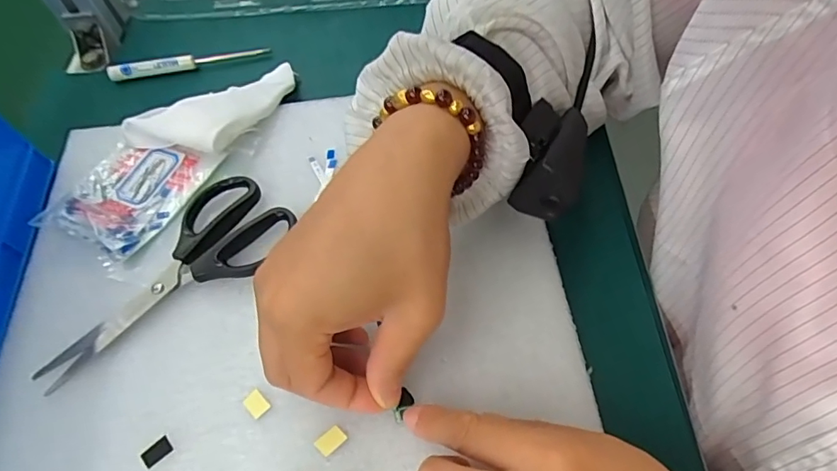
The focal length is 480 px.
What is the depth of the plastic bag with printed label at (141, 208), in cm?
32.7
